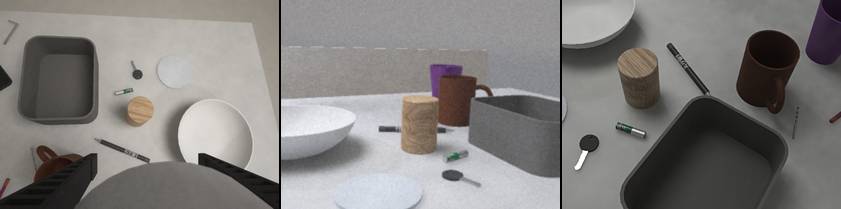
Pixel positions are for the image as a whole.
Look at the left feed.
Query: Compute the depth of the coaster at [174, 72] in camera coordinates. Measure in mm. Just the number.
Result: 460
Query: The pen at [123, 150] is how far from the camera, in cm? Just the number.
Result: 38.8
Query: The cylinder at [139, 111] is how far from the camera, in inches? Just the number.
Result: 13.6
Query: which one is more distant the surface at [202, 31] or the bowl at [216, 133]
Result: surface at [202, 31]
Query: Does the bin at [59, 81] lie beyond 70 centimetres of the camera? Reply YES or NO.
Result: NO
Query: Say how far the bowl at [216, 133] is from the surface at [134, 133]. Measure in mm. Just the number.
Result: 208
